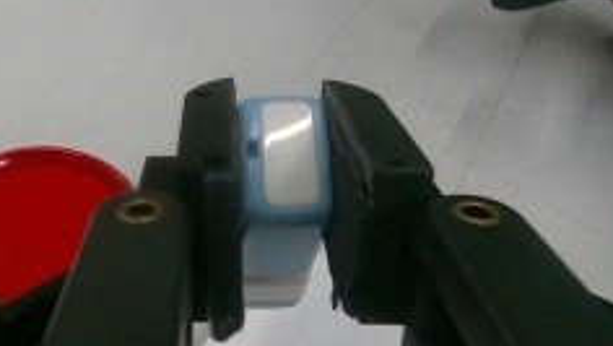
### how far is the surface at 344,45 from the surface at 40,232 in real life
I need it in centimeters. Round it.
19

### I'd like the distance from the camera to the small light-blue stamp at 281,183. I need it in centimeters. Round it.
10

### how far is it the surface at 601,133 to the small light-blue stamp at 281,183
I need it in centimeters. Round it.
27

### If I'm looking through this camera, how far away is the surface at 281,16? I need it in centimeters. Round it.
31

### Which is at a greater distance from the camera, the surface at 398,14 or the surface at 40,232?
surface at 398,14

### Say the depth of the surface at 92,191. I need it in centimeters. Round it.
20

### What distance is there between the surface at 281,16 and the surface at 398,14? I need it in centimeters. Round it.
7

